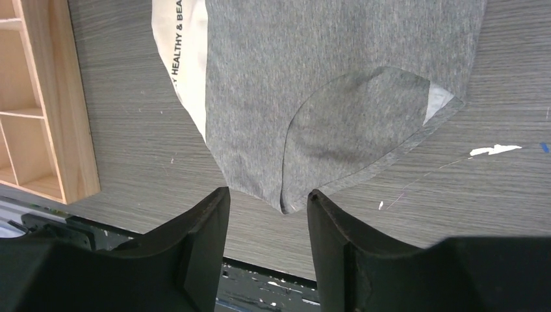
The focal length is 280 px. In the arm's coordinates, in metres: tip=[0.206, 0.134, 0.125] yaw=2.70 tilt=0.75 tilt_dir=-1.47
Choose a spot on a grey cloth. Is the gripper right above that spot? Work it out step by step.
Grey cloth: pixel (324, 66)
Where the gripper would land: (324, 151)
Gap right in the picture ≈ -0.002 m
Gap up in the picture ≈ 0.072 m
Picture right, in the arm's axes = (cos(yaw), sin(yaw)) = (cos(2.70), sin(2.70)) = (-0.904, 0.427)
Picture up, in the arm's axes = (-sin(yaw), cos(yaw)) = (-0.427, -0.904)
Move = gap right × picture right + gap up × picture up = -0.002 × (-0.904, 0.427) + 0.072 × (-0.427, -0.904) = (-0.029, -0.066) m
Goal = tip + move = (0.206, 0.134) + (-0.029, -0.066) = (0.177, 0.068) m
Distance to move = √((-0.029)² + (-0.066)²) = 0.072 m
Lined up (within 0.02 m)? 0.072 ≥ 0.02, so no
